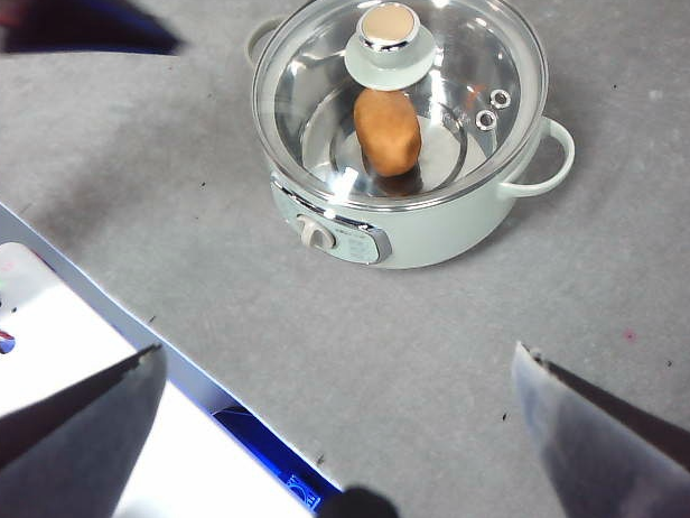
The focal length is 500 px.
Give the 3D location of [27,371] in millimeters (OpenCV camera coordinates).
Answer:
(-318, 113, 512)

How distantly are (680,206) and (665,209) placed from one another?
0.013 metres

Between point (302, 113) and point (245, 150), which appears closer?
point (302, 113)

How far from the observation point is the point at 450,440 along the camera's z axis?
435 mm

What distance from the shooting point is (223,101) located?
0.611 m

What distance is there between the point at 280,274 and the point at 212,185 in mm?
138

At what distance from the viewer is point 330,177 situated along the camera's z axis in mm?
515

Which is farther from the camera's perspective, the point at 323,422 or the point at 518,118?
the point at 323,422

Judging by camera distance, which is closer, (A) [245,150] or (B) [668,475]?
(B) [668,475]

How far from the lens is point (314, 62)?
0.479 meters

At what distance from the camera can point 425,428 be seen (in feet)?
1.447

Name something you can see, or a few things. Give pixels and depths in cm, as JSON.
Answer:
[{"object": "pot", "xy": [432, 236], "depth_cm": 41.5}, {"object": "potato", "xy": [387, 130], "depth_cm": 43.6}, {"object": "sage-green knob", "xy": [387, 39], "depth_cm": 36.1}]

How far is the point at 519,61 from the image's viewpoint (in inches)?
16.39

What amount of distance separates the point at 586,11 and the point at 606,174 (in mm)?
217

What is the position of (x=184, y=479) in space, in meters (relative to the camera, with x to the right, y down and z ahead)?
(-0.143, 0.196, 0.453)

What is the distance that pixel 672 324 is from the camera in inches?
17.49

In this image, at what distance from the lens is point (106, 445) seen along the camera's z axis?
0.101 metres

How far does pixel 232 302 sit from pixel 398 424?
0.202 m
